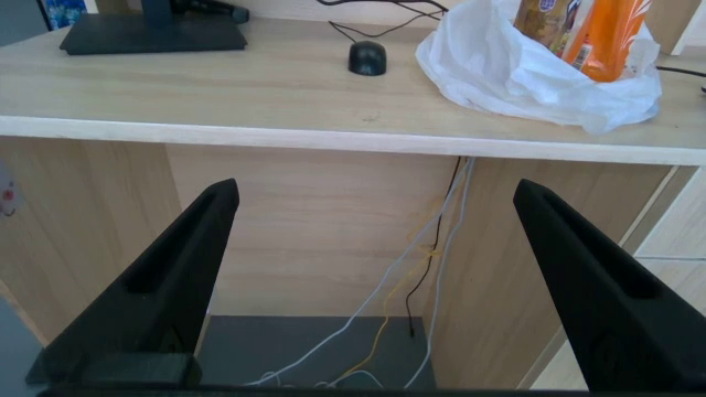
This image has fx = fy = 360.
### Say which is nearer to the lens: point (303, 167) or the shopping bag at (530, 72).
The shopping bag at (530, 72)

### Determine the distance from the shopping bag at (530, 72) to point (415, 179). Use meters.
0.590 meters

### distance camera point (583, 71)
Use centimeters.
44.6 centimeters

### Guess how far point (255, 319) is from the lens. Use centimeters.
120.4 centimeters

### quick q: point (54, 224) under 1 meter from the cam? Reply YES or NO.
YES

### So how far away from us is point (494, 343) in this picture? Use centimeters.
74.4 centimeters

